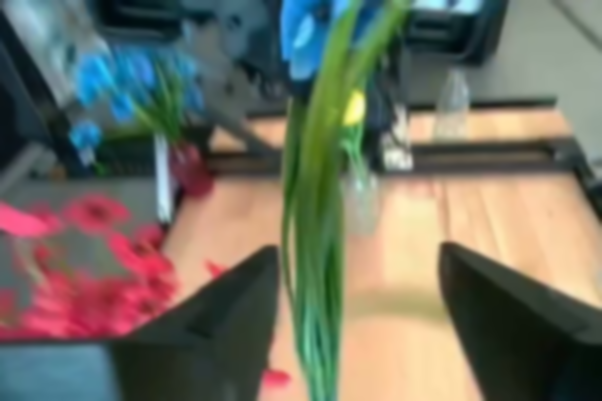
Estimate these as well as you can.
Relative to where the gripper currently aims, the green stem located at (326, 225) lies 8 millimeters left and 0 millimeters up.
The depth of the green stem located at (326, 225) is 133 millimeters.
